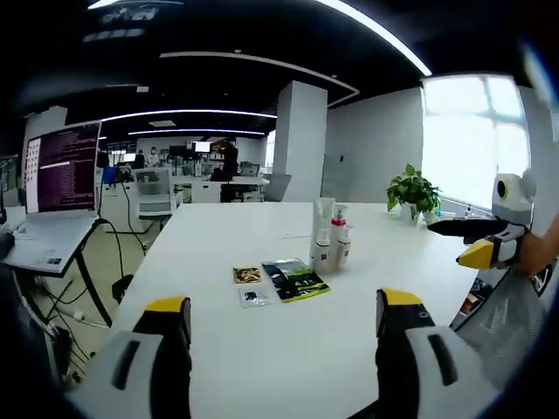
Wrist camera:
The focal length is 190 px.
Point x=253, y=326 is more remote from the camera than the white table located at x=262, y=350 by 4.6 cm.
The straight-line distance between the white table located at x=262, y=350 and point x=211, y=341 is 7.8 cm.
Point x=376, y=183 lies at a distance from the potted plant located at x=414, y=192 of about 206.1 cm.
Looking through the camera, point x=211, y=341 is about 21.1 cm away.
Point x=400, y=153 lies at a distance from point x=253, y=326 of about 295.5 cm.
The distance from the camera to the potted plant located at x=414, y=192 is 90.4 cm.
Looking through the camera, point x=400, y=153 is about 230.7 cm away.
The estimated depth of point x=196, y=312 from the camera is 26.6 cm.
